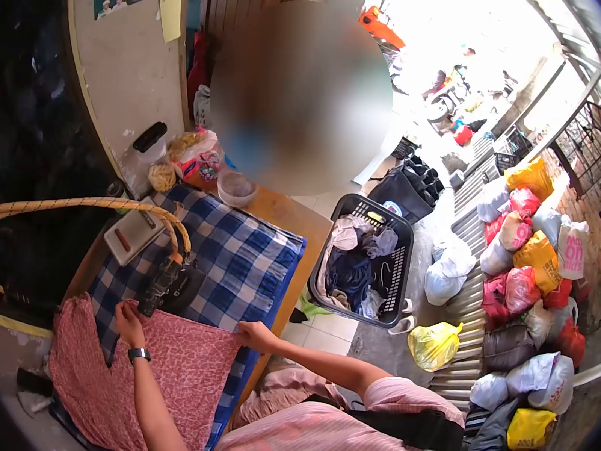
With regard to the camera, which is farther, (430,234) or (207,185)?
(430,234)

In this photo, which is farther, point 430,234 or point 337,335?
point 430,234

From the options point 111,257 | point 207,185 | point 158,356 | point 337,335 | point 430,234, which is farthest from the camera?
point 430,234

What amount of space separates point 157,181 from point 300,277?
53.0 cm

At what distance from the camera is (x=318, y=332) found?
1.278 metres

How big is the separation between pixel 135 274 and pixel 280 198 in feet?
1.741

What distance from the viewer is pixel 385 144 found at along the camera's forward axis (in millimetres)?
1591

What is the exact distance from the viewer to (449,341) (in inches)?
43.61

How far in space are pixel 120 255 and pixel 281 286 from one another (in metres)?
0.483

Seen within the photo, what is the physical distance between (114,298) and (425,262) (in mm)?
1954

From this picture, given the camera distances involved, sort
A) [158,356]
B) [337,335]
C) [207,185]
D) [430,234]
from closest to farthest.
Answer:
[158,356] < [207,185] < [337,335] < [430,234]

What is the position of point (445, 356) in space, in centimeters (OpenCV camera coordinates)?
(94.5, 87.7, 113.0)

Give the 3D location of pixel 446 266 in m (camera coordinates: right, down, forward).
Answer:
(1.062, 0.306, 1.440)

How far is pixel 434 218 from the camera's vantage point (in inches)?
74.97

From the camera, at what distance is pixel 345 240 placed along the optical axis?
97.0 cm

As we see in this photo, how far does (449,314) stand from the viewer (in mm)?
1453

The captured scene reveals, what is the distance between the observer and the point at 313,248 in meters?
0.727

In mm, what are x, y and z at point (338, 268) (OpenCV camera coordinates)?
(165, 187, 982)

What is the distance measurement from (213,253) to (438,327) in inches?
57.99

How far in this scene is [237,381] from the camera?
0.487 meters

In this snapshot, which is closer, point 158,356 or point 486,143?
point 158,356

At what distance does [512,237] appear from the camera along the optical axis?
97.2 centimetres

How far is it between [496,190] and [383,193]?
3.329 feet
